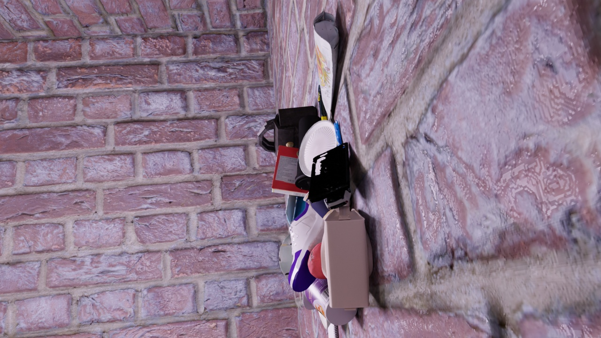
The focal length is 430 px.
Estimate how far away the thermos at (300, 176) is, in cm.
125.7
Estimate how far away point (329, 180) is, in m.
0.897
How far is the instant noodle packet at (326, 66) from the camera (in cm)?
107.1
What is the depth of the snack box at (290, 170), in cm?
130.6
